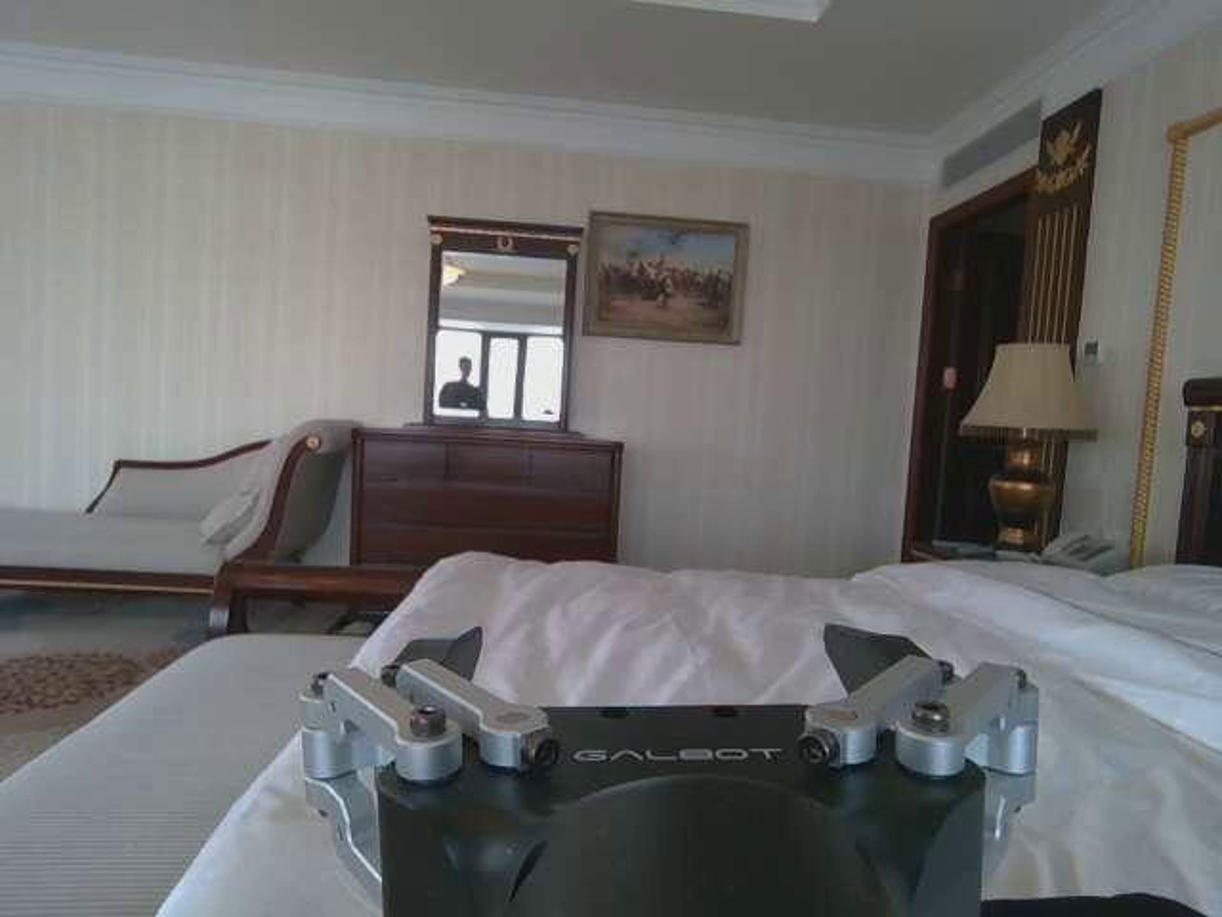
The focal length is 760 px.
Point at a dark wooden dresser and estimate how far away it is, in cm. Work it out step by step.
Position in the image: (440, 491)
Edges: (353, 494), (616, 505)
Apparent size = √((616 - 353)² + (505 - 494)²) = 263 px
Physical size ≈ 113.4 cm
Depth = focal length · physical size / apparent size = 760 · 113.4 / 263 = 327.7 cm
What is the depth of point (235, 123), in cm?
352.7
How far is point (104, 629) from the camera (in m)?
3.001
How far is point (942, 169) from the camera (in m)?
3.787
